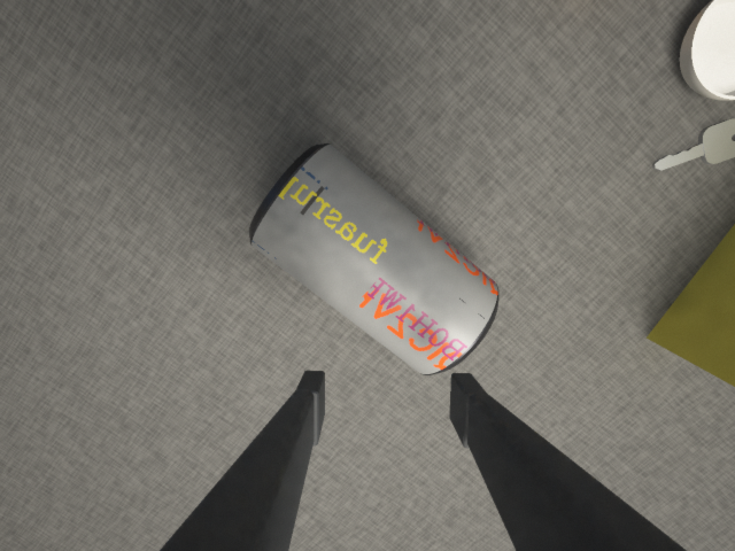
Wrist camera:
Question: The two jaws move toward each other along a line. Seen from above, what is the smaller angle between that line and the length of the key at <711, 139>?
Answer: 22 deg

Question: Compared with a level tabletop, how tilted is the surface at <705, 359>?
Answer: 90 deg

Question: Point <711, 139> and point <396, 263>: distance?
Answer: 0.202 meters

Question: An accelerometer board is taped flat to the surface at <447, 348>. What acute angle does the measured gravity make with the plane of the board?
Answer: 80 deg

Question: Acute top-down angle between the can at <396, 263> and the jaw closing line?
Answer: 38 deg

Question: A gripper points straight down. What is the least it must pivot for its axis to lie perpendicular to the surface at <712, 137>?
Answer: 0 deg

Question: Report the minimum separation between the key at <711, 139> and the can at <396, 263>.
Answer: 0.119 meters

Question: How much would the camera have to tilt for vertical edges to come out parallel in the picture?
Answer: 76 deg

